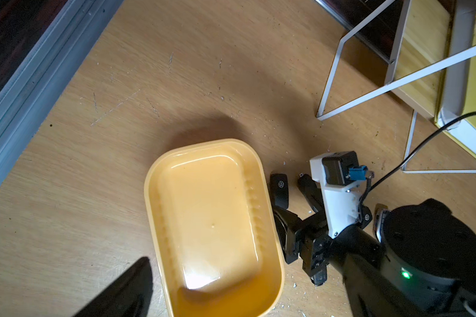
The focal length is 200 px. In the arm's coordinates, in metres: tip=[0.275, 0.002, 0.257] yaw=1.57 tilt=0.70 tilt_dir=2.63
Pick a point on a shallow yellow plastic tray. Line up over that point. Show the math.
Shallow yellow plastic tray: at (148, 201)
Spot straight below the gripper: (187, 204)
Error right in the picture ≈ -0.055 m
Error up in the picture ≈ 0.013 m
Picture right, in the arm's axes = (cos(yaw), sin(yaw)) = (cos(1.57), sin(1.57)) = (0.001, 1.000)
Picture up, in the arm's axes = (-sin(yaw), cos(yaw)) = (-1.000, 0.001)
Move = error right · picture right + error up · picture up = -0.055 · (0.001, 1.000) + 0.013 · (-1.000, 0.001) = (-0.013, -0.055) m
Goal = tip + move = (0.275, 0.002) + (-0.013, -0.055) = (0.262, -0.053) m
Distance to move = √((-0.013)² + (-0.055)²) = 0.057 m
Lined up before the move (within 0.02 m)? 0.057 ≥ 0.02, so no
